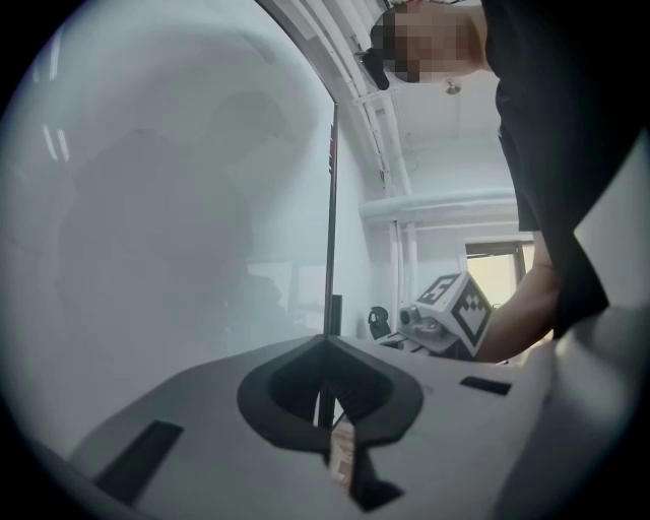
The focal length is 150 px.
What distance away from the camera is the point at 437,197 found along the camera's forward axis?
119.7 cm

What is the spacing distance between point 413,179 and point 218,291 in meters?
2.23

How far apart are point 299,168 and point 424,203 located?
5.012 feet

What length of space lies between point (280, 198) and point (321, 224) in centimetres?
9.2

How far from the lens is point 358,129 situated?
63.13 inches

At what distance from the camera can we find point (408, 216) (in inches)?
59.37

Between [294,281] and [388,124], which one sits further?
[388,124]

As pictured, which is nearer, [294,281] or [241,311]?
[241,311]

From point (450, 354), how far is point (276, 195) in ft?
0.82

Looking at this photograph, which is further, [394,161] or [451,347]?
[394,161]

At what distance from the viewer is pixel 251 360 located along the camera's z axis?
0.218ft

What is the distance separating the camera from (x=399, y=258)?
1.63 metres

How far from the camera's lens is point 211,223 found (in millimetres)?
103

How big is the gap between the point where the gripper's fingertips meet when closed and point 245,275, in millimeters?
92

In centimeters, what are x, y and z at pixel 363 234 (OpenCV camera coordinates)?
(42.8, -30.1, 167.3)

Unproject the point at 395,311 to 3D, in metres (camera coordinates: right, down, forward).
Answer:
(0.766, 0.549, 1.529)

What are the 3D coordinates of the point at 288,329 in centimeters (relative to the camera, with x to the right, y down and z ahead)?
(-4.4, 8.4, 17.5)

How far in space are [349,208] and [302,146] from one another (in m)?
1.20

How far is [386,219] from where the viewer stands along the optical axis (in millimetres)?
1634

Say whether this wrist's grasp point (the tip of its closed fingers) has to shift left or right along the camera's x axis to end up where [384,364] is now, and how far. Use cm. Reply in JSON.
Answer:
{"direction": "right", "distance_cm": 2.1}

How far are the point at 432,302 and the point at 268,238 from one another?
191 millimetres

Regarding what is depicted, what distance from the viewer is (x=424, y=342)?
13.1cm

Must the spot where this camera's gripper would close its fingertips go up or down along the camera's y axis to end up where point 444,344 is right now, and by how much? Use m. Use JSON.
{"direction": "down", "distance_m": 0.025}

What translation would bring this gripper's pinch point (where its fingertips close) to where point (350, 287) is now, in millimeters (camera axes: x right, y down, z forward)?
(211, 176, 1158)

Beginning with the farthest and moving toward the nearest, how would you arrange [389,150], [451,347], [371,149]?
[371,149], [389,150], [451,347]

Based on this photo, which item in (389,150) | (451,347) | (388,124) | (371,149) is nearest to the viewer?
(451,347)

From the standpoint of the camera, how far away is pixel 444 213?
1309 mm
